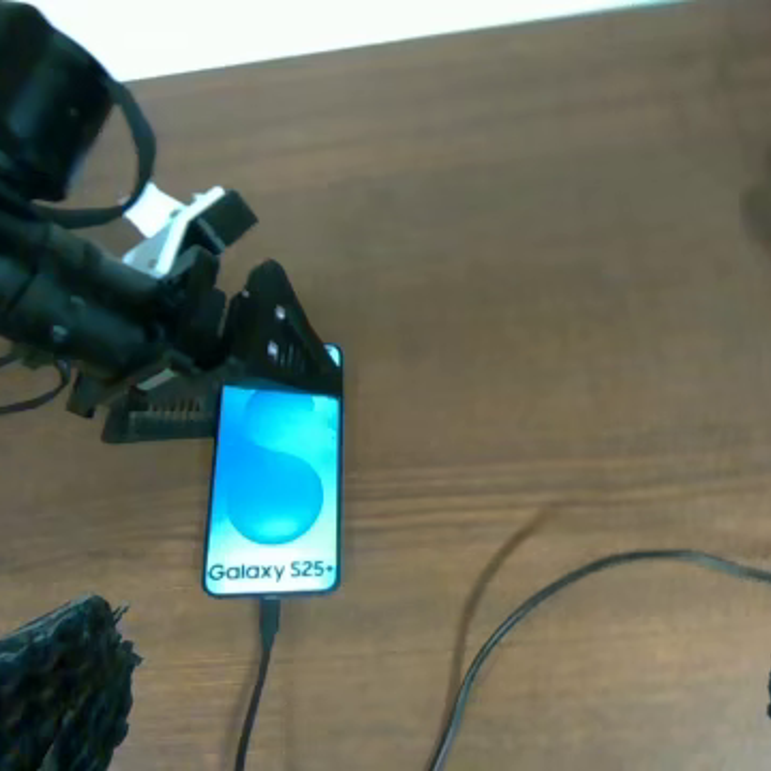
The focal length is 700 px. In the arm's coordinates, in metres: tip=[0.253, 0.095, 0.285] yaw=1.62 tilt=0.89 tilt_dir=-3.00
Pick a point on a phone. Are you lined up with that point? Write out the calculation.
Phone: at (273, 555)
Going straight down, the gripper lands at: (524, 702)
Error right in the image ≈ -0.140 m
Error up in the image ≈ 0.074 m
Image right, in the arm's axes = (cos(yaw), sin(yaw)) = (cos(1.62), sin(1.62)) = (-0.049, 0.999)
Image up, in the arm's axes = (-sin(yaw), cos(yaw)) = (-0.999, -0.049)
Move = error right × image right + error up × image up = -0.140 × (-0.049, 0.999) + 0.074 × (-0.999, -0.049) = (-0.067, -0.143) m
Goal = tip + move = (0.253, 0.095) + (-0.067, -0.143) = (0.186, -0.048) m
Distance to move = √((-0.067)² + (-0.143)²) = 0.158 m
Lined up (within 0.02 m)? 0.158 ≥ 0.02, so no
